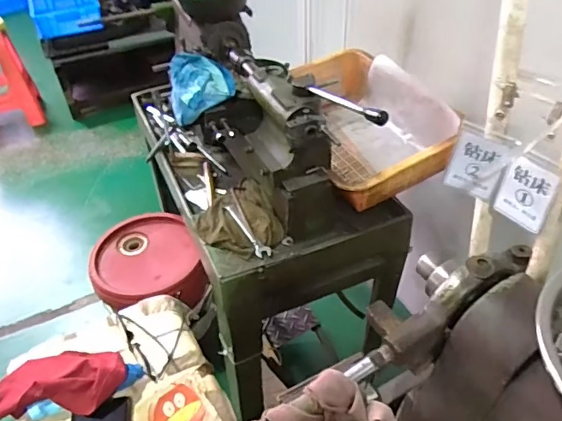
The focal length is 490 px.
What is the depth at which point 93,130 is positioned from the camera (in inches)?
98.96

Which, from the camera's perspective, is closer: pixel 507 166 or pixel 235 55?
pixel 507 166

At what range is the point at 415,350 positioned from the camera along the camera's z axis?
1.475ft

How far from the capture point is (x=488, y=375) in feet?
1.38

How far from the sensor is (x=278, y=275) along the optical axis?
2.760ft

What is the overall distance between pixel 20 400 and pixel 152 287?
0.67 metres

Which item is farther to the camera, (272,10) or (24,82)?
(24,82)

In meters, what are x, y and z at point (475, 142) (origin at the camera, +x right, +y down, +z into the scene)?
(0.237, -0.083, 0.598)

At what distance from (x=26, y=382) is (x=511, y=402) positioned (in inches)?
23.67

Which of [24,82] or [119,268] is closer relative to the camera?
[119,268]

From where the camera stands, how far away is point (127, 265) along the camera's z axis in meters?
1.35

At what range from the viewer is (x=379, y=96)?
3.629ft

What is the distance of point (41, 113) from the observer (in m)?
2.59

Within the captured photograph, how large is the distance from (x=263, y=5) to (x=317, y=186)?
1061 millimetres

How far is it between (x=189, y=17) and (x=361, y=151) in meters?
0.44

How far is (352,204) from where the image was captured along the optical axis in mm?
898

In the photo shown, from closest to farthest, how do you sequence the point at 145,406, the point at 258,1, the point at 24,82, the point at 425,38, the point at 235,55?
the point at 145,406 < the point at 235,55 < the point at 425,38 < the point at 258,1 < the point at 24,82

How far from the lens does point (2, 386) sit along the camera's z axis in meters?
0.69

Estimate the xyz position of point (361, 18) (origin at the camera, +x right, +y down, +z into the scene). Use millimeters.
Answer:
(220, -528, 1347)

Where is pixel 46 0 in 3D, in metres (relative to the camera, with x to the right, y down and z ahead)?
(-1.132, -1.016, 2.369)

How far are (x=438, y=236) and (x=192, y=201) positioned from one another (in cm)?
66.0

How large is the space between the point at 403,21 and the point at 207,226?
701 mm

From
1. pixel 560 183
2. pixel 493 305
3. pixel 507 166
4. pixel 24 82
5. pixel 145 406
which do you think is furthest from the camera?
pixel 24 82
